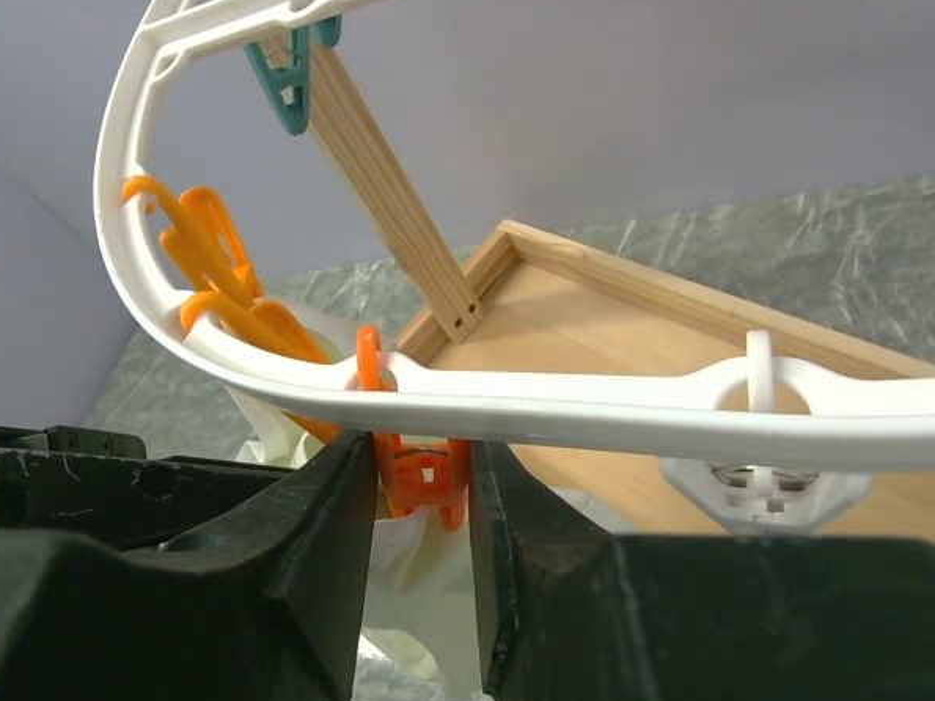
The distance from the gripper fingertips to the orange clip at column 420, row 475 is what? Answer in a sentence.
Measured at the fingertips, my distance to the orange clip at column 420, row 475 is 1.4 cm.
